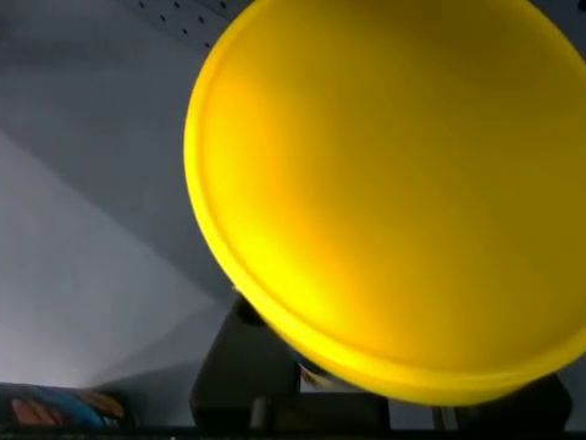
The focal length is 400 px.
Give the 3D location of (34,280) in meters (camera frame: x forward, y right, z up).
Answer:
(0.263, -0.161, -0.038)

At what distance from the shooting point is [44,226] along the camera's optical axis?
0.920 ft

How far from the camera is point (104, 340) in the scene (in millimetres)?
246

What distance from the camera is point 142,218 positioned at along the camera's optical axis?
28.4cm

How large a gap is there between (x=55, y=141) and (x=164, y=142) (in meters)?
0.079

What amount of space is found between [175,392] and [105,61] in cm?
27.8

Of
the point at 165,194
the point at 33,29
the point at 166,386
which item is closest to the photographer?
the point at 166,386

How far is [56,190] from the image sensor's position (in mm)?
294

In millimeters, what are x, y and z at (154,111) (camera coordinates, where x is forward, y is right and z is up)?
(328, -110, 86)

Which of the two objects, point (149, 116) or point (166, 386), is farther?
point (149, 116)

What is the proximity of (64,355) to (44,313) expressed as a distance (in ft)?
0.098

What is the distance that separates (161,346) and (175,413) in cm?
3.9

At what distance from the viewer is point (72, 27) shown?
1.220ft

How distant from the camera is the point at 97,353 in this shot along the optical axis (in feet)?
0.796

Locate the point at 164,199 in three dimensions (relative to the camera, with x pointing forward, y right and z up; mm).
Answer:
(291, -91, 14)

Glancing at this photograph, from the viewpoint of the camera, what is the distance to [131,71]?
13.71 inches

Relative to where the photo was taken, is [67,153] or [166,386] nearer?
[166,386]

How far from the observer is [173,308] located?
0.255 metres

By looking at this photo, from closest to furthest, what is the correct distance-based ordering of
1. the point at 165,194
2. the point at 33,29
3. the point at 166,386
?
the point at 166,386 < the point at 165,194 < the point at 33,29

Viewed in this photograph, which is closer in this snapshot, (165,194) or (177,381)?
(177,381)

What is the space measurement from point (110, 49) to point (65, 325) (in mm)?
239

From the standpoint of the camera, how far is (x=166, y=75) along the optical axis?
0.347m

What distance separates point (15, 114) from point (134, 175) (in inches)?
4.44
